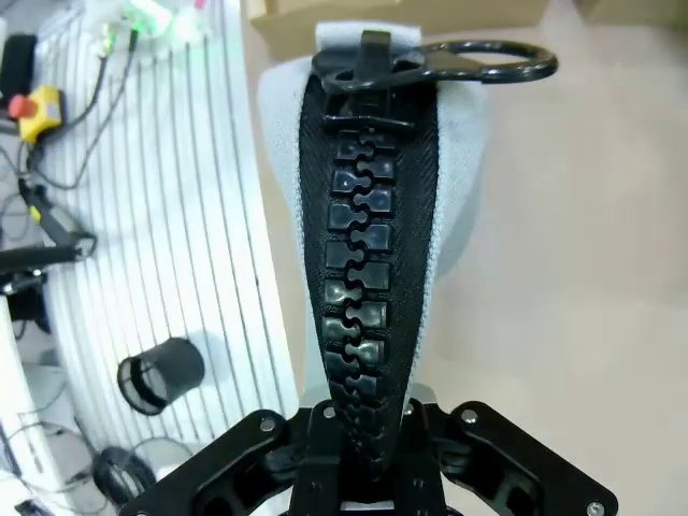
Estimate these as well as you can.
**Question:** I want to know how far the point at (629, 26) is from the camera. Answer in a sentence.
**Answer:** The distance from the camera to the point at (629, 26) is 26.3 centimetres.

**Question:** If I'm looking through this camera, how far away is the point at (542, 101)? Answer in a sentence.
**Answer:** The distance between the lens and the point at (542, 101) is 28.8 centimetres.

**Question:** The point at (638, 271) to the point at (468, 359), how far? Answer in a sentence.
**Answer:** The point at (638, 271) and the point at (468, 359) are 17.9 centimetres apart.

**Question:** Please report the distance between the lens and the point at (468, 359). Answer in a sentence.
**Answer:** From the viewpoint of this photo, the point at (468, 359) is 31.6 centimetres away.

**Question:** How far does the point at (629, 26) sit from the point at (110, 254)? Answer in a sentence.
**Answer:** The Euclidean distance from the point at (110, 254) to the point at (629, 26) measures 72.7 centimetres.

